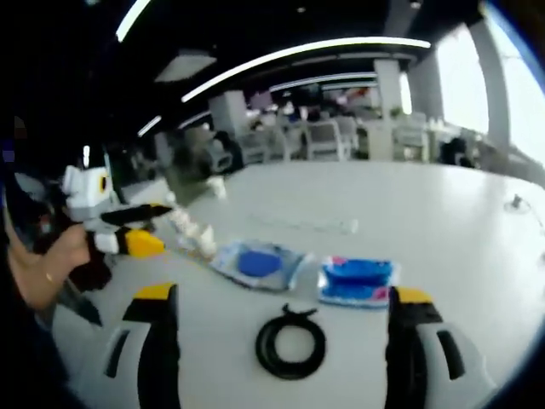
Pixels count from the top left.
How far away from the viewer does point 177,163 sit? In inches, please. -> 191.8 in
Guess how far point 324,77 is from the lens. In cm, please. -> 428.1 cm
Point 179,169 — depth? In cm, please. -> 474.5 cm
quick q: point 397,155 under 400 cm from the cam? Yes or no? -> yes
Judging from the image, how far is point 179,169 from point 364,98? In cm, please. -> 595.5 cm
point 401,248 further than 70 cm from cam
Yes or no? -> no
